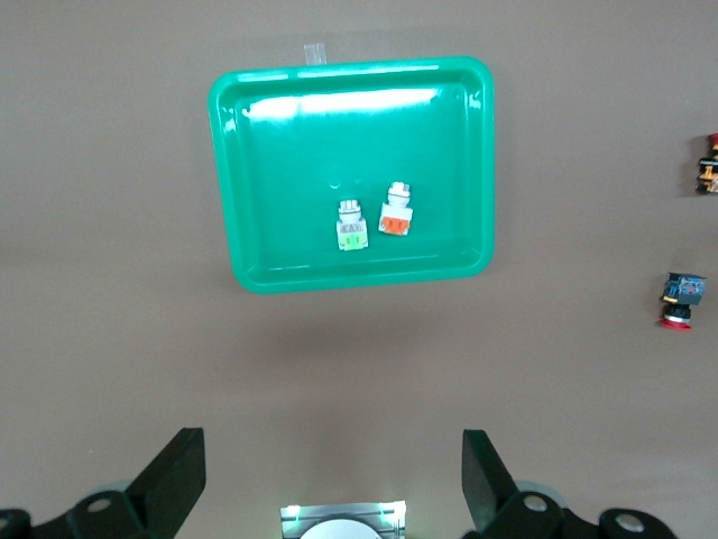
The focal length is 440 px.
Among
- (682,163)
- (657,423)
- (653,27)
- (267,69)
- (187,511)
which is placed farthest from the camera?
(657,423)

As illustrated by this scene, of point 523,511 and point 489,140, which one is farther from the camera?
point 489,140

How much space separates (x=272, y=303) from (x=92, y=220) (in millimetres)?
248

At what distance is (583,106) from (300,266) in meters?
0.416

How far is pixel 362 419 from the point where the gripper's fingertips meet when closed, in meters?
0.500

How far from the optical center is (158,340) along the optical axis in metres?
0.592

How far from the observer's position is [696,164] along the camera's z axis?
0.572 m

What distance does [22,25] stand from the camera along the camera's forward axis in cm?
48.9

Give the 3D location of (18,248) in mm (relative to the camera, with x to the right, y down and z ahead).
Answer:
(-440, -33, 550)

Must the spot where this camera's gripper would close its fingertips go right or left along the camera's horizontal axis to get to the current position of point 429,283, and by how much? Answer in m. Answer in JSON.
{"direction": "right", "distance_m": 0.101}

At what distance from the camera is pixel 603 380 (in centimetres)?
64.7

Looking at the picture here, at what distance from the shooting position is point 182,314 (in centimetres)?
58.5

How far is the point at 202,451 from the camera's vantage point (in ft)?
0.496

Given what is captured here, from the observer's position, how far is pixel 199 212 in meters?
0.552

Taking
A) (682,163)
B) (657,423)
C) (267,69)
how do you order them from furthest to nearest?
1. (657,423)
2. (682,163)
3. (267,69)

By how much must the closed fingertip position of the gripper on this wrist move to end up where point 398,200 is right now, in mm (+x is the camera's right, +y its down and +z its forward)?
(55, -154, 375)

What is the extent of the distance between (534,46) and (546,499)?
1.832ft

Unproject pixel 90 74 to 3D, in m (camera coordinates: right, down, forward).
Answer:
(-0.319, -0.234, 0.505)

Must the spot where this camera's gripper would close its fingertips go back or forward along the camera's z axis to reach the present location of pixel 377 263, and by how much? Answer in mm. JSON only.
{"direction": "forward", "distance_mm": 411}

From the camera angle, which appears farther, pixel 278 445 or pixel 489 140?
pixel 278 445

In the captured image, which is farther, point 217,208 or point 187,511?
point 217,208

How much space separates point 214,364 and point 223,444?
0.129m

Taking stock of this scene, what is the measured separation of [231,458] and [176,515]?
573 millimetres

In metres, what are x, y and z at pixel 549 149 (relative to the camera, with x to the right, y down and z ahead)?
(0.240, -0.160, 0.557)

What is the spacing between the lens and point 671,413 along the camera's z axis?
2.196 feet

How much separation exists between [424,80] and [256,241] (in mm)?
288

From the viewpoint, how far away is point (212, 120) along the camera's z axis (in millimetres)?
499
